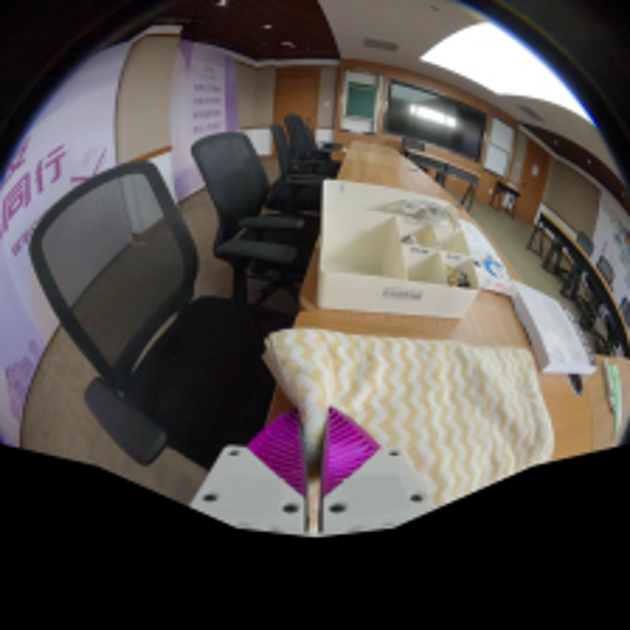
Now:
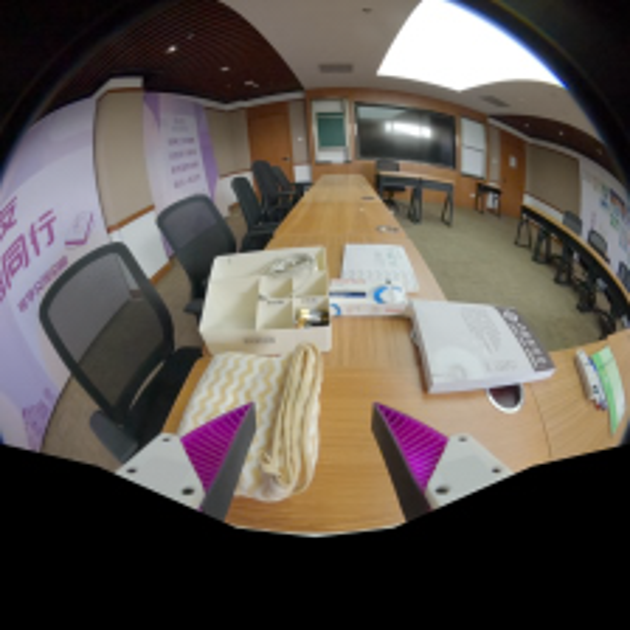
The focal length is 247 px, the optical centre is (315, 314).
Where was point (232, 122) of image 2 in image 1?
[259, 78]
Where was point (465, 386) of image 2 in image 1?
[560, 369]
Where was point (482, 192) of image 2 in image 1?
[500, 190]
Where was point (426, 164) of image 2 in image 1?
[447, 151]
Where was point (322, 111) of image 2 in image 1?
[355, 81]
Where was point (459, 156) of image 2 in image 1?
[485, 151]
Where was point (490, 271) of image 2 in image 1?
hidden
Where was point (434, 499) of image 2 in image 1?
on the gripper
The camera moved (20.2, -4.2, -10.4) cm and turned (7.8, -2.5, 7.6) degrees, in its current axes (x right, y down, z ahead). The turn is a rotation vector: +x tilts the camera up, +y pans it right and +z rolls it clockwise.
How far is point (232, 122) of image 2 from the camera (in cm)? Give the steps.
In image 1: (259, 78)
Lens distortion: too large to triangulate
Depth by eye: about 388.3 cm
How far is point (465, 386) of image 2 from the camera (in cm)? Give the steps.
In image 1: (560, 369)
Lens distortion: too large to triangulate
Depth by eye: about 30.3 cm
